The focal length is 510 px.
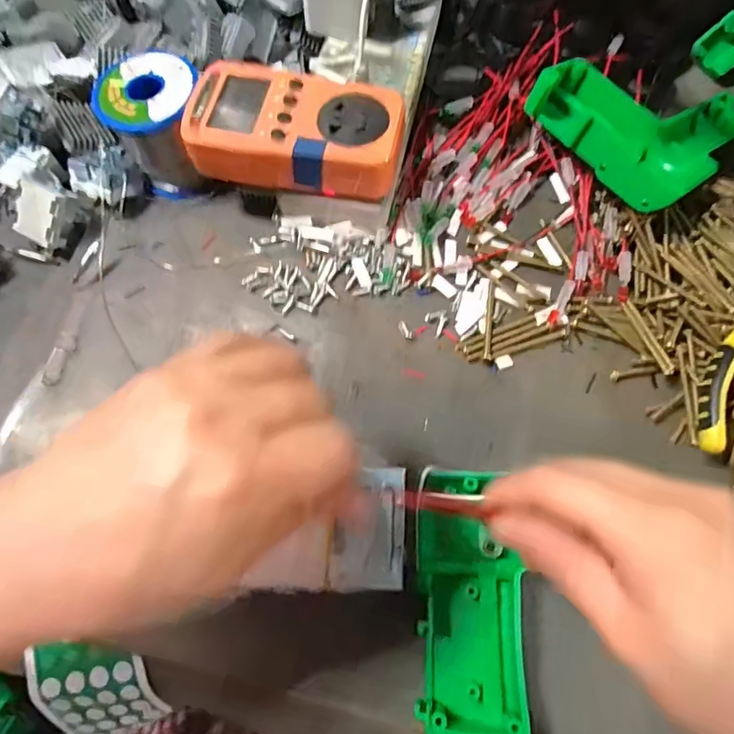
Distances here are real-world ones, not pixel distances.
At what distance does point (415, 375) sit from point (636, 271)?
16.1cm

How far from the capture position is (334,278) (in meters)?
0.34

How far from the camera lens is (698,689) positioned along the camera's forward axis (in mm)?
140

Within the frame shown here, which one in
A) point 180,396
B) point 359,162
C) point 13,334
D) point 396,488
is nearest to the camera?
point 180,396

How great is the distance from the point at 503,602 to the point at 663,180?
258 mm

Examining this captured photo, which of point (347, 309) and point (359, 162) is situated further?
point (347, 309)

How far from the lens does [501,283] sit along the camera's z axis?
1.098 ft

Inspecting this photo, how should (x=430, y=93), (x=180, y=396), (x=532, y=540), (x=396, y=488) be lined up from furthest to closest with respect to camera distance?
1. (x=430, y=93)
2. (x=396, y=488)
3. (x=532, y=540)
4. (x=180, y=396)

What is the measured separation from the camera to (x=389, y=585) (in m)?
0.25

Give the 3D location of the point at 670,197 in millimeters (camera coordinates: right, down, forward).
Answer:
(178, -100, 302)

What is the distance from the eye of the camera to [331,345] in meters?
0.32

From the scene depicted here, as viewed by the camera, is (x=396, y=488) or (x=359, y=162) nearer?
(x=396, y=488)

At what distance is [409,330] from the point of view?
12.76 inches

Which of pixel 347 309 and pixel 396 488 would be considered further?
pixel 347 309

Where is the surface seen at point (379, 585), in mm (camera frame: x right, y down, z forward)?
(6, 104, 245)

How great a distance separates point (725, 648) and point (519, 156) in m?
0.32

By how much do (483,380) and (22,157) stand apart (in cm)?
34.0

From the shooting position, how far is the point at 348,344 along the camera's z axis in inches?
12.77

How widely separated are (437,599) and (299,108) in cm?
28.7

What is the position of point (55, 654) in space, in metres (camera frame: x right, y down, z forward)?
(-0.164, 0.152, 0.272)

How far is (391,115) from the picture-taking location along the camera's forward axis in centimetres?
30.1

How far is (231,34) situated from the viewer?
1.212 feet

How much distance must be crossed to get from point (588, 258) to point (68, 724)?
0.41 metres
